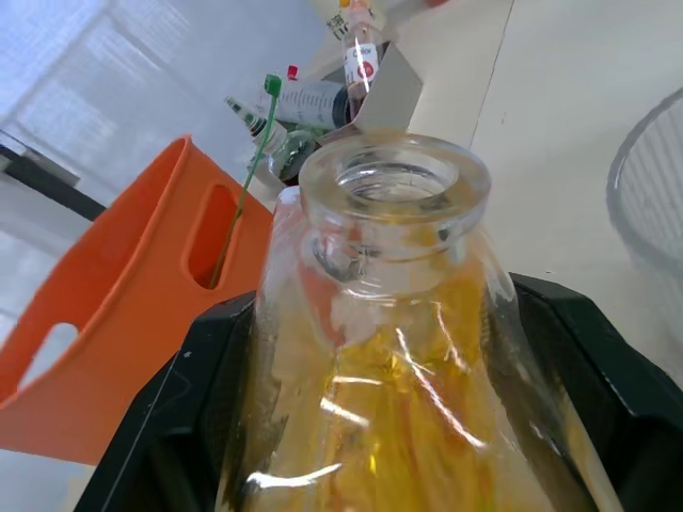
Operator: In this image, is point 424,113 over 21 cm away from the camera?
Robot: Yes.
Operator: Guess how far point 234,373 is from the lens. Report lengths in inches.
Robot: 2.8 in from the camera.
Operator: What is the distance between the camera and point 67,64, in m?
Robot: Its depth is about 0.593 m.
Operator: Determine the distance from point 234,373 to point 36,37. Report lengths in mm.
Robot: They're about 715 mm apart.
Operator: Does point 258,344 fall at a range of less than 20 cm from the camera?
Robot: Yes.
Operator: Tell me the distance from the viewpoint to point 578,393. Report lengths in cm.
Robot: Its depth is about 6.7 cm.
